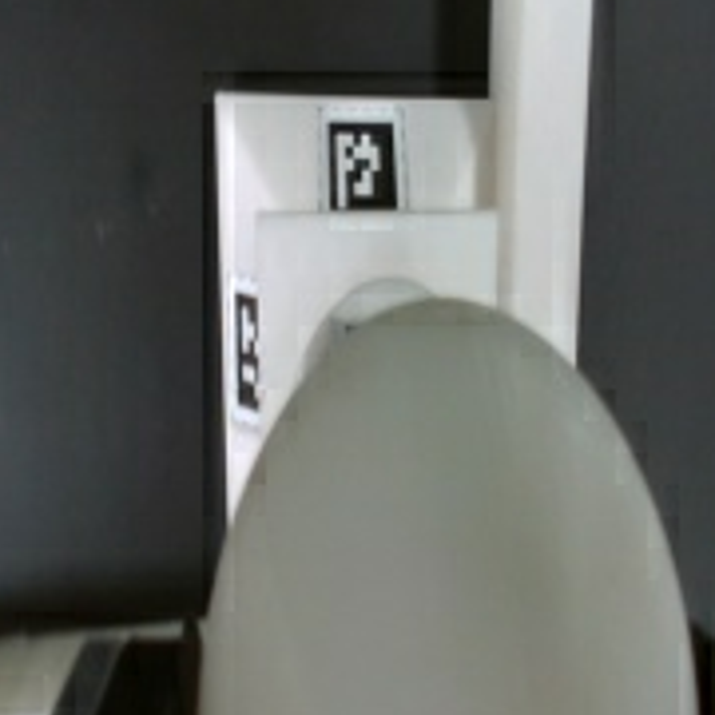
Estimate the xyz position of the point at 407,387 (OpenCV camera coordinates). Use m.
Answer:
(0.006, 0.002, 0.076)

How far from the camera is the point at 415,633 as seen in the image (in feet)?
0.237

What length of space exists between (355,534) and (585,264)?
163 millimetres

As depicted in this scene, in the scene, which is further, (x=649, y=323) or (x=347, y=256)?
(x=649, y=323)

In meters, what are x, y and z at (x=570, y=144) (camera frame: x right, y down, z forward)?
(0.061, -0.034, 0.176)

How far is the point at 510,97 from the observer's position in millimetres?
180

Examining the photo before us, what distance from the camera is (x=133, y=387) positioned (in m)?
0.205

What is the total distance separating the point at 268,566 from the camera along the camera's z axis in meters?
0.075

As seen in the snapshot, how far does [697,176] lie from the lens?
213 mm

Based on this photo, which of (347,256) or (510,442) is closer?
(510,442)

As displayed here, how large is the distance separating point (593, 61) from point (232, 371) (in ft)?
0.432

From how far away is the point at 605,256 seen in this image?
0.701ft

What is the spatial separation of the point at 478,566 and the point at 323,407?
0.021 metres

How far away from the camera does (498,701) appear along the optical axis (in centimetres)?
7.1

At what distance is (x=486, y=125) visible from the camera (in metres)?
0.195

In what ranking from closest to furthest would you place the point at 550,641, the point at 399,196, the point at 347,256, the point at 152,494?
1. the point at 550,641
2. the point at 347,256
3. the point at 399,196
4. the point at 152,494

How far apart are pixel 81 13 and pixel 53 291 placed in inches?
1.89

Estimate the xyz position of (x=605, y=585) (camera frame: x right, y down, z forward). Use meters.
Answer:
(0.029, 0.015, 0.072)

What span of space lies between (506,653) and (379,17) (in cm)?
15.0

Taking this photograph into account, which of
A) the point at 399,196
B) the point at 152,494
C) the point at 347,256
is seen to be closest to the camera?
the point at 347,256

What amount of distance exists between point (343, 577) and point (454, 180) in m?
0.131

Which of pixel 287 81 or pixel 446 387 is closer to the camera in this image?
pixel 446 387

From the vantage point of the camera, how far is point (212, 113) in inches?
7.76
